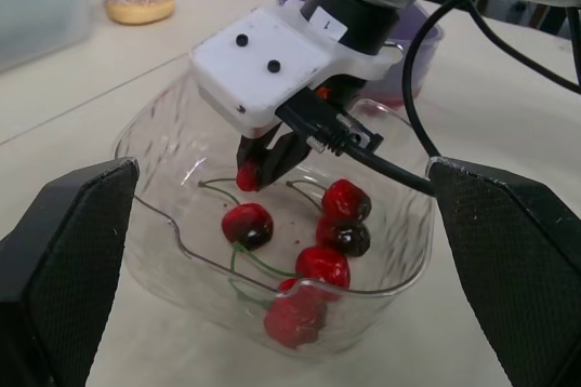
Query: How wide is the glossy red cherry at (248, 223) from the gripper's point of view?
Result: 29 mm
